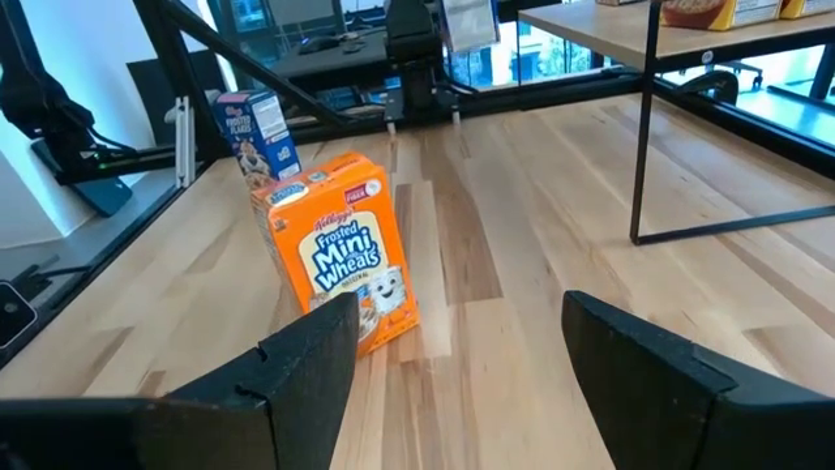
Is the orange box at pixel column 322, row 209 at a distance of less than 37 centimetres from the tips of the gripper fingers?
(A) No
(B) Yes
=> (B)
